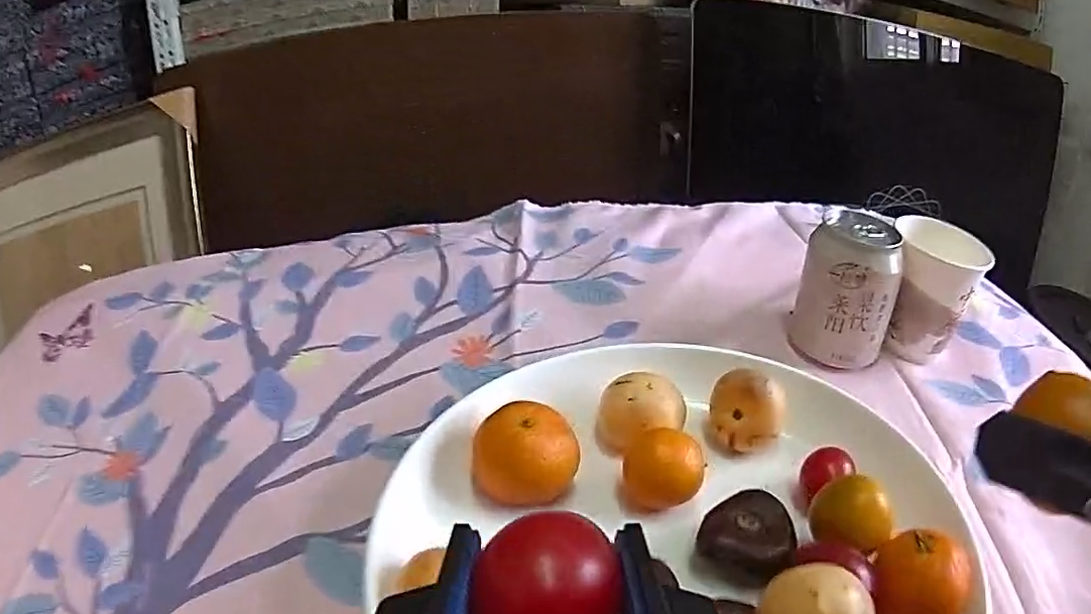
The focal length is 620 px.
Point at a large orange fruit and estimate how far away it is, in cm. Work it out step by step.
Position in the image: (522, 453)
Edge pixels: (472, 453), (579, 453)
Size in the image = 579 − 472 = 107 px
True size ≈ 4.6 cm
Distance = focal length × true size / size in the image = 620 × 4.6 / 107 = 26.7 cm
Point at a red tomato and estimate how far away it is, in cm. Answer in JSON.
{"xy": [544, 590], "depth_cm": 10.0}
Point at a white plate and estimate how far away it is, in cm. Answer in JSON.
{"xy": [428, 494], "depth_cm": 26.0}
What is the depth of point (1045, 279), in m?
1.184
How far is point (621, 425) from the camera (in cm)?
29.2
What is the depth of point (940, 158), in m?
1.023
